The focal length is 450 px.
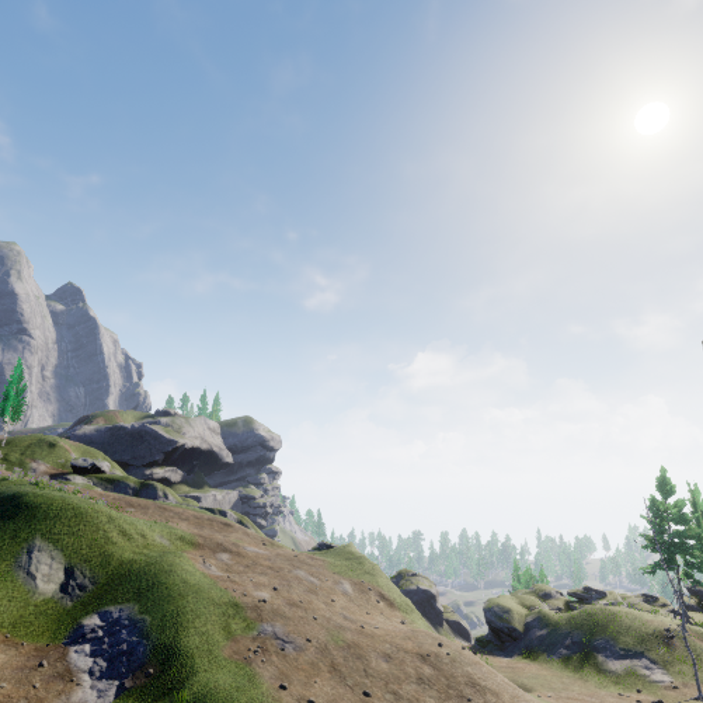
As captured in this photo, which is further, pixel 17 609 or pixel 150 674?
pixel 17 609

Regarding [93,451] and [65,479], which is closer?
[65,479]

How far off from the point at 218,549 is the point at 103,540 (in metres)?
7.34

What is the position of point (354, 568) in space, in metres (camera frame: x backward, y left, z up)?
(-29.32, -0.12, -14.61)

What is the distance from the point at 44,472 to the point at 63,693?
3853cm

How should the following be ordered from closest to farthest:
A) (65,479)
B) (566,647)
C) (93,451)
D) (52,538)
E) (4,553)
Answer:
(4,553)
(52,538)
(566,647)
(65,479)
(93,451)

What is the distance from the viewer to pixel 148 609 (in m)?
19.8

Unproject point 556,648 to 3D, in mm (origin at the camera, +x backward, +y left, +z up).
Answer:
(-28336, -13055, -19180)

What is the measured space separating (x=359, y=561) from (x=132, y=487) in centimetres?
2890

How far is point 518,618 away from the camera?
109 feet

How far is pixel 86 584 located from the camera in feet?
72.2

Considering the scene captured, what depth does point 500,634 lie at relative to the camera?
32.9 m

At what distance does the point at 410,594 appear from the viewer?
48.3m

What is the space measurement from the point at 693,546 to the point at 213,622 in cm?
3789

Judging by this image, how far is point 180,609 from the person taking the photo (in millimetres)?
19564

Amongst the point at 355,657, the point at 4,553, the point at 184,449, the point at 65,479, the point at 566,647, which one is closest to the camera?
the point at 355,657

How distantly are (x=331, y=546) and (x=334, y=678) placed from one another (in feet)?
71.6

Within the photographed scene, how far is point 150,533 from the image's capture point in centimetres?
2795

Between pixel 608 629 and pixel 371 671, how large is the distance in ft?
59.5

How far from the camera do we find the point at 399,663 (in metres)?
17.9

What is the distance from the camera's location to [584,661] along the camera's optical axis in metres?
25.9

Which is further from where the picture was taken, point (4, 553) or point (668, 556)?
point (668, 556)

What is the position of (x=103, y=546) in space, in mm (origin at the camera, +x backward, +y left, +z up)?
(-24571, 14076, -11124)
